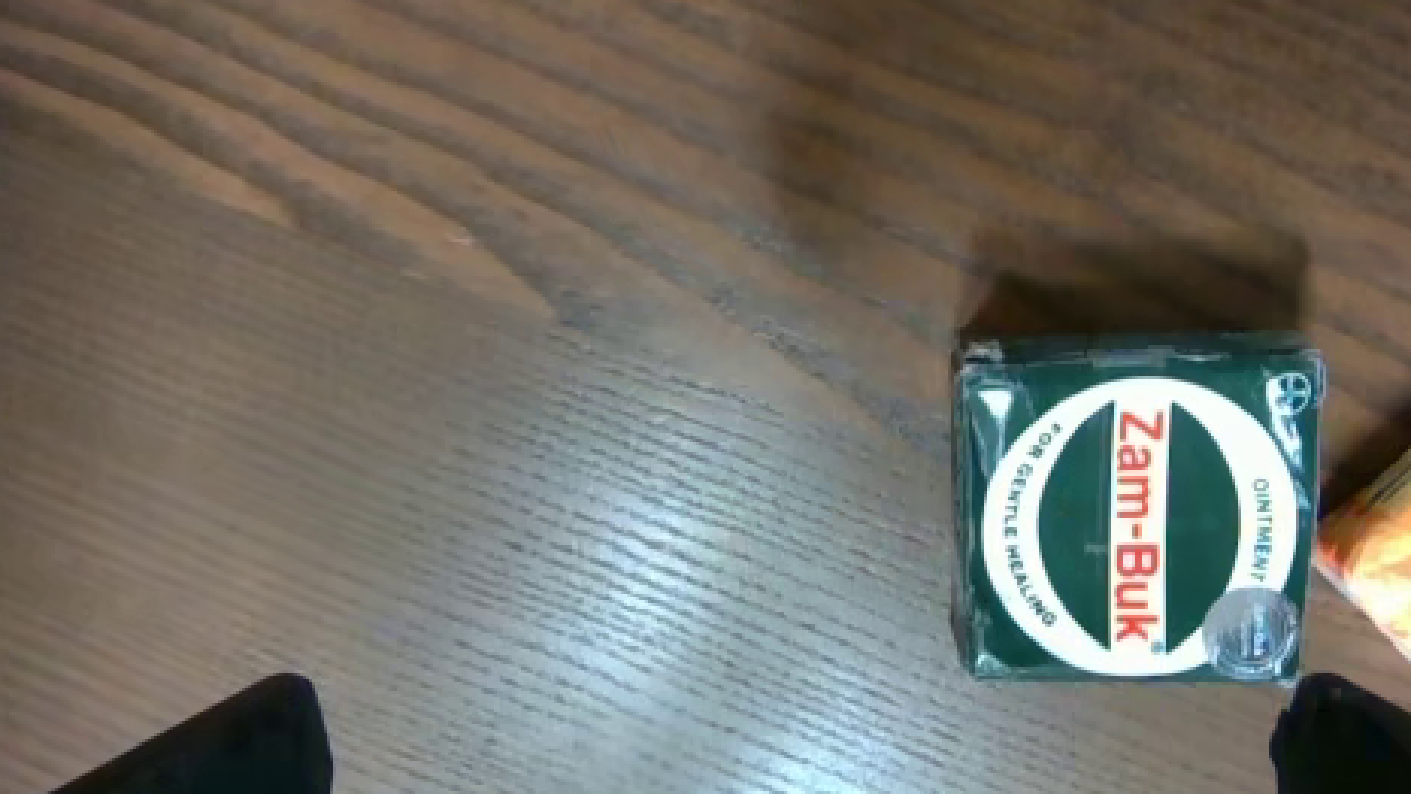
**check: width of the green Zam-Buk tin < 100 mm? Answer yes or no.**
yes

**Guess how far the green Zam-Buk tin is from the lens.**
172 mm

